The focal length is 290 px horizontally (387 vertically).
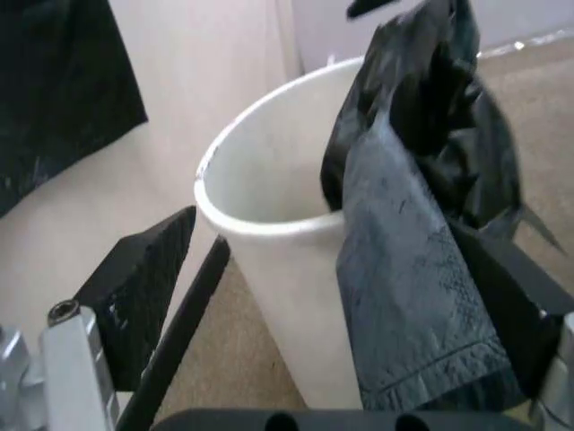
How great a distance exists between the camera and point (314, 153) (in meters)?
0.41

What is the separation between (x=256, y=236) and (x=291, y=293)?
1.91 inches

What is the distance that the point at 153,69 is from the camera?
1.631 ft

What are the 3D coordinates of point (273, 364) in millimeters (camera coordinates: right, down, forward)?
(-18, 176, 471)

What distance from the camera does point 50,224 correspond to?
346 mm

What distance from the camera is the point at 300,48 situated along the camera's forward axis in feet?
3.52

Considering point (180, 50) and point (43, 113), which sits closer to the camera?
point (43, 113)

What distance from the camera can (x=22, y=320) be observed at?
1.040 feet

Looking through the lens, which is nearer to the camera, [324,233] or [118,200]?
[324,233]

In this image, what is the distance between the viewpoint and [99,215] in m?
0.40

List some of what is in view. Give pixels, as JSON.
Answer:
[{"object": "bag", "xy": [413, 233]}]

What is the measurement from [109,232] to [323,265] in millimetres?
346

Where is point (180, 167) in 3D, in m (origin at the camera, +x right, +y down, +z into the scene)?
(-0.194, -0.071, 0.545)

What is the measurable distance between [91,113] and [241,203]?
204 millimetres

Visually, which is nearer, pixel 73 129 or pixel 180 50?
pixel 73 129

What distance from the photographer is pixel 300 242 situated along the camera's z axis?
0.20 metres

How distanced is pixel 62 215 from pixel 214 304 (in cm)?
29.9

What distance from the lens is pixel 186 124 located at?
0.57 meters
